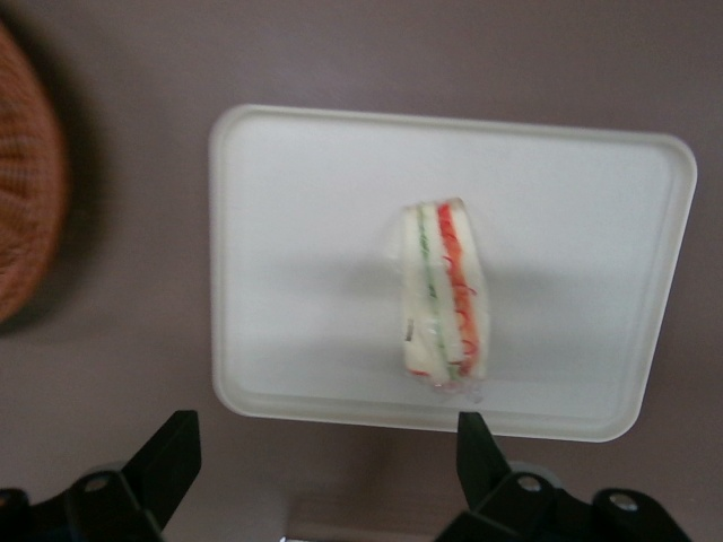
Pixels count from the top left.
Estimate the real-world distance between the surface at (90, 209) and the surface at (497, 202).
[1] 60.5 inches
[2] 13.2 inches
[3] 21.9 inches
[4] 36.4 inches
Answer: [2] 13.2 inches
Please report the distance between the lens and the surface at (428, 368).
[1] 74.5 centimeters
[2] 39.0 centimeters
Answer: [2] 39.0 centimeters
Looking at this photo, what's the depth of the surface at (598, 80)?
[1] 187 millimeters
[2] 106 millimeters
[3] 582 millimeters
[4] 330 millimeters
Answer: [4] 330 millimeters
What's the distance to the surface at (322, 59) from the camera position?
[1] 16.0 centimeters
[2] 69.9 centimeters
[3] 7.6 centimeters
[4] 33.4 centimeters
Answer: [4] 33.4 centimeters
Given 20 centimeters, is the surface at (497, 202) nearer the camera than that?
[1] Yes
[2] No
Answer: [2] No
